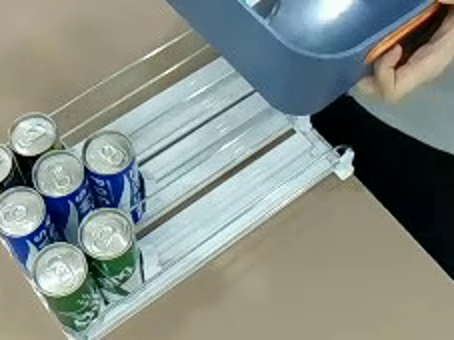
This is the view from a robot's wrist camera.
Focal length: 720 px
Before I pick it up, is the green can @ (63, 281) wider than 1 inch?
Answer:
yes
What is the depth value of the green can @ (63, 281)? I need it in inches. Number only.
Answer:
24.5
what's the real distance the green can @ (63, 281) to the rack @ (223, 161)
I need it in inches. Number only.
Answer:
11.1
